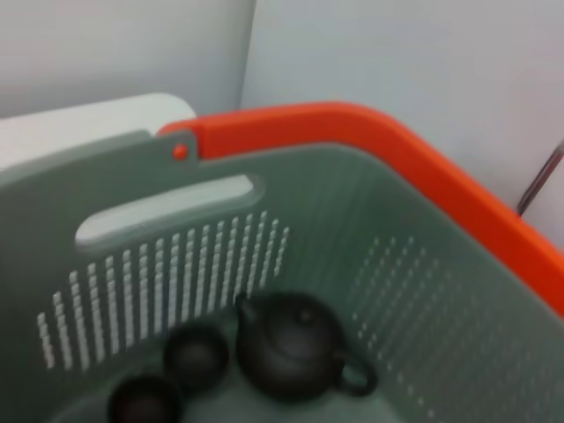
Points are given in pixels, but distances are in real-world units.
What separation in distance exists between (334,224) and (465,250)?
9.9cm

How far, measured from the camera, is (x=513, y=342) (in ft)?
0.99

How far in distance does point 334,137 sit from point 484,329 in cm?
14.5

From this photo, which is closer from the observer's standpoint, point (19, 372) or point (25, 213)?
point (25, 213)

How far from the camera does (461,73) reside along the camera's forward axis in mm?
389

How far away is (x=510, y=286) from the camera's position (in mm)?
291

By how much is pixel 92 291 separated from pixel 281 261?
0.14 m

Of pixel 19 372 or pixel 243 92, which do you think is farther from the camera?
pixel 243 92

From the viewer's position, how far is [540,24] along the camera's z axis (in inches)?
12.91

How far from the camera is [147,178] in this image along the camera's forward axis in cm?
28.4

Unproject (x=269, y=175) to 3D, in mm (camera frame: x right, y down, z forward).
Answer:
(-11, -24, 334)

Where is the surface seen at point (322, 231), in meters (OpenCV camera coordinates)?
(0.025, 0.013, 0.383)

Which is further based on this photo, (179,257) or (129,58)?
(129,58)

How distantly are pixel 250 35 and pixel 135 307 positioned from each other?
1.343 ft

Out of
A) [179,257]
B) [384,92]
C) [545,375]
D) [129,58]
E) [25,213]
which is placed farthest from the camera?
[129,58]

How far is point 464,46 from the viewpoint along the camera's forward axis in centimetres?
38.2

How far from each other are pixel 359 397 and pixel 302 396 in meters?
0.05

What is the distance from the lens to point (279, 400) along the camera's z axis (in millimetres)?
384

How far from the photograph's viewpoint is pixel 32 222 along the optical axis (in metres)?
0.25

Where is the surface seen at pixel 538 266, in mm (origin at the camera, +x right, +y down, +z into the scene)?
(129, 27, 277)

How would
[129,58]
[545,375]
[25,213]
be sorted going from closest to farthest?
[25,213], [545,375], [129,58]

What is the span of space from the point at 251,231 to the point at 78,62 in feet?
1.12

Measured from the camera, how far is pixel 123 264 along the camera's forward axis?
1.041 feet
